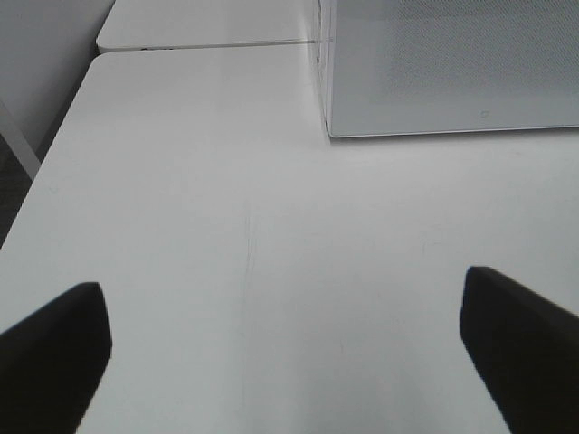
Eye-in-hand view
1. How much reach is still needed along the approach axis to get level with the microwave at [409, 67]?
373mm
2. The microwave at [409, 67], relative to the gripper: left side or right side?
right
